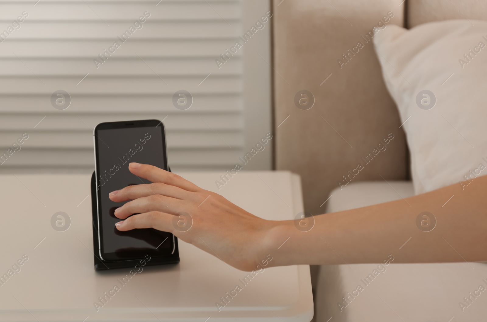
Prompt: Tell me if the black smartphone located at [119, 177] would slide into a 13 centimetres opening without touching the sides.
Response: Yes

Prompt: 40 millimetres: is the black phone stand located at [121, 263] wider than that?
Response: Yes

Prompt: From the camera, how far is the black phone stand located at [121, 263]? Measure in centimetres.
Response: It's 64.6 centimetres away.

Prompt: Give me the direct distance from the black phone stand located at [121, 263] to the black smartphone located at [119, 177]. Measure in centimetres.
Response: About 9.1 centimetres apart.

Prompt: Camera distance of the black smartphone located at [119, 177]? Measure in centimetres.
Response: Its depth is about 67.4 centimetres.

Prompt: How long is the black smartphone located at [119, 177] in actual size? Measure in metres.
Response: About 0.144 metres, I think.

